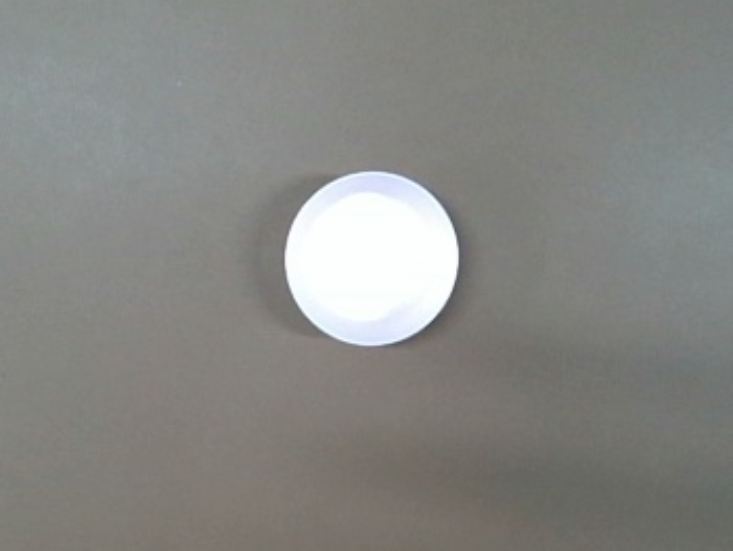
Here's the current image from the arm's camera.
(1) Please tell me the depth of the washed-out pink bowl at (x=375, y=260) as seen from the camera. Roughly is fine. Reply in plain English.
Solution: In this image, the depth of the washed-out pink bowl at (x=375, y=260) is roughly 0.59 m.
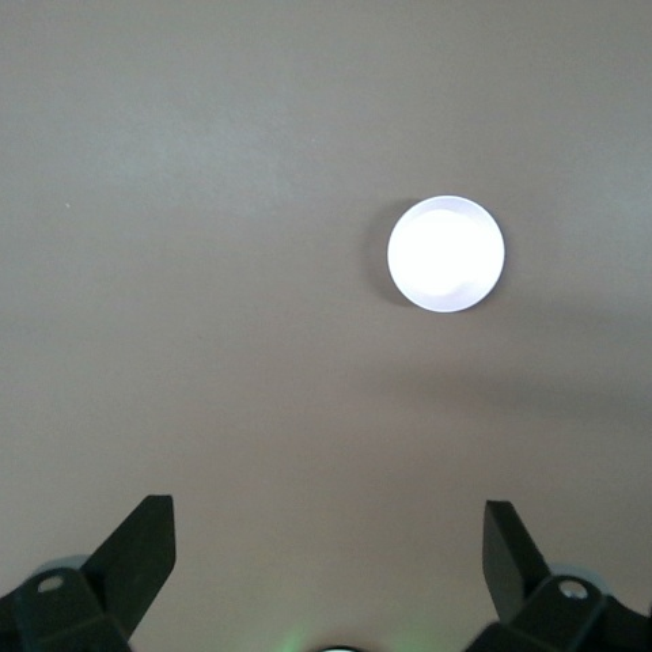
(2) Please tell me the depth of the bowl at (x=446, y=254) as seen from the camera. Roughly is fine. Reply in plain English.
Solution: In this image, the depth of the bowl at (x=446, y=254) is roughly 0.57 m.
